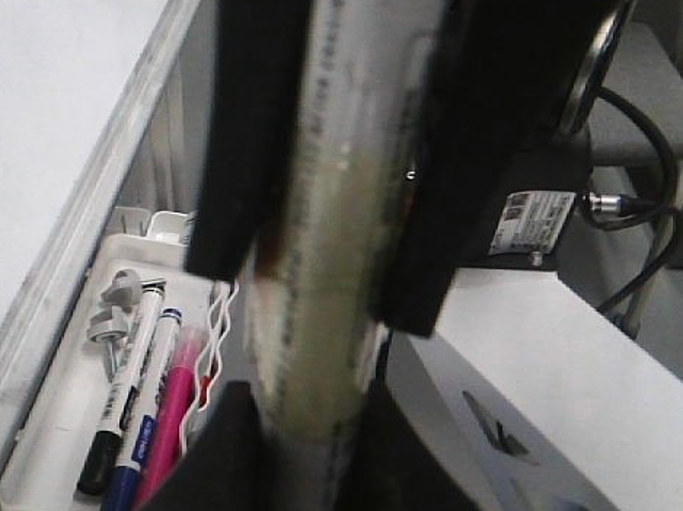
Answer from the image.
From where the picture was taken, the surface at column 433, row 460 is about 8.9 centimeters away.
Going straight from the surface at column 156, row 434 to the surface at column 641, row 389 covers 29.2 centimeters.
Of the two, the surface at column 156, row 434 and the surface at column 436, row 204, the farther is the surface at column 156, row 434.
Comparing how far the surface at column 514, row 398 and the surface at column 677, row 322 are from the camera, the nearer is the surface at column 514, row 398.
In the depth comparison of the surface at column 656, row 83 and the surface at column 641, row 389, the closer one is the surface at column 641, row 389.
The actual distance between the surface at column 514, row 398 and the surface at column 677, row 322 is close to 137.2 centimeters.
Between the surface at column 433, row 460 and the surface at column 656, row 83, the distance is 148.4 centimeters.
